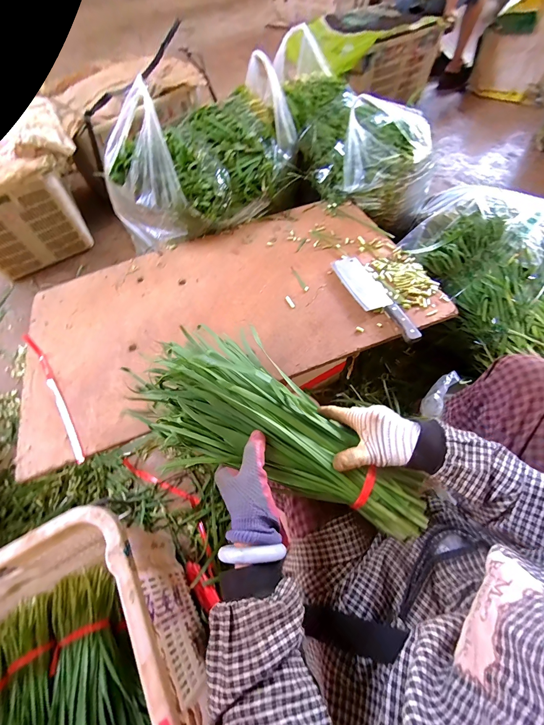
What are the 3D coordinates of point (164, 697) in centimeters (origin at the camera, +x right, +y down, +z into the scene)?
(-13.5, 42.1, 37.8)

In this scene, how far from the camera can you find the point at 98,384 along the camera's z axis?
61.3 cm

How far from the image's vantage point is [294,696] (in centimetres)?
26.0

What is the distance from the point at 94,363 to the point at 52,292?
31.5 cm

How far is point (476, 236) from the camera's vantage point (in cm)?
82.9

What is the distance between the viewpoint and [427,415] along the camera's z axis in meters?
0.738

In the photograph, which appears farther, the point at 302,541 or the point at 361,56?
the point at 361,56

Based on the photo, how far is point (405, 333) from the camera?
0.596 m

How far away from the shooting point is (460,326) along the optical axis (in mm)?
820

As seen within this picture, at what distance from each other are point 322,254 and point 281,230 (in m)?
0.158

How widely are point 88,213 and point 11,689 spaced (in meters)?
1.756

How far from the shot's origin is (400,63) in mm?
1869

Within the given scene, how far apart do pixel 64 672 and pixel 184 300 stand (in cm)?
74.2

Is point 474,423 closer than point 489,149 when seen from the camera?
Yes

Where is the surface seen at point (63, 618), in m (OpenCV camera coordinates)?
(-0.404, 0.496, 0.584)

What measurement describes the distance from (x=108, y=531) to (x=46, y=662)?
1.096 ft

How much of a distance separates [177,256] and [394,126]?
69.2 centimetres

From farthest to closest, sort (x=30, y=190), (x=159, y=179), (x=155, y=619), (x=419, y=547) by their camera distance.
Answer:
(x=30, y=190)
(x=159, y=179)
(x=155, y=619)
(x=419, y=547)

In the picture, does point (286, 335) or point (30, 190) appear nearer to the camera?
point (286, 335)

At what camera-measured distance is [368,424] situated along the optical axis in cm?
39.0

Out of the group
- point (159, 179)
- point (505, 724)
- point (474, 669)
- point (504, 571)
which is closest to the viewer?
point (505, 724)

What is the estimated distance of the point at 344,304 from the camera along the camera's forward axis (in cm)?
66.0

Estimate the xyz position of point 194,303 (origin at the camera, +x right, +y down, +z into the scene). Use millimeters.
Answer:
(-180, -139, 706)
